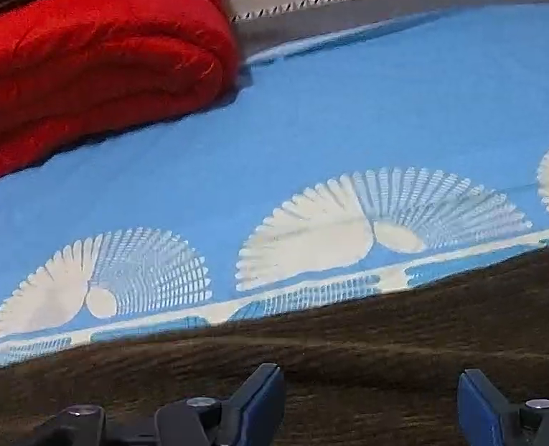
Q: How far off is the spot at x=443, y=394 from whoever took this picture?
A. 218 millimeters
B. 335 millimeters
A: B
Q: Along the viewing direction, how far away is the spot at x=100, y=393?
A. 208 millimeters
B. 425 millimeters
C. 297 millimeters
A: B
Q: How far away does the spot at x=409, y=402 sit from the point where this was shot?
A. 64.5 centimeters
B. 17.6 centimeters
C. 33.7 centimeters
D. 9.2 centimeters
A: C
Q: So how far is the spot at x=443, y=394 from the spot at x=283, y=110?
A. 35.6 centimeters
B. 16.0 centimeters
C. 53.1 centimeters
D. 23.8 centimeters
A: C
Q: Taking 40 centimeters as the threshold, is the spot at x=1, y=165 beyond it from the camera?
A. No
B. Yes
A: B
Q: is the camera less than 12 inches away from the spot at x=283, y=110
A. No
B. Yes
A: A
